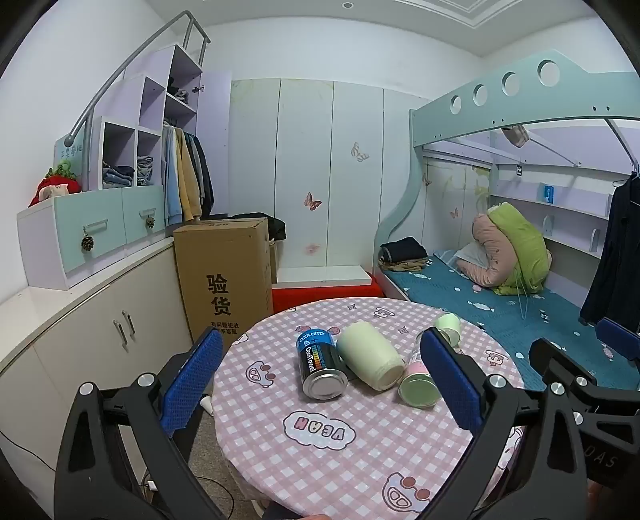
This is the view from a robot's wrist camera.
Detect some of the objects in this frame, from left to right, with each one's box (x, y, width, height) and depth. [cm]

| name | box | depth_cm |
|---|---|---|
| folded dark clothing | [112, 166, 23, 12] | 79.2 |
| folded dark clothing | [137, 155, 16, 11] | 97.7 |
| brown cardboard box | [174, 218, 99, 134] | 111.5 |
| black hanging jacket | [193, 136, 21, 84] | 152.3 |
| black cylindrical can | [296, 329, 52, 71] | 31.3 |
| light green cup | [336, 322, 69, 69] | 35.3 |
| folded dark clothing | [380, 237, 48, 27] | 170.5 |
| light green cup | [434, 313, 27, 35] | 42.9 |
| pink pillow | [457, 214, 60, 74] | 126.8 |
| green pillow | [488, 202, 61, 93] | 115.8 |

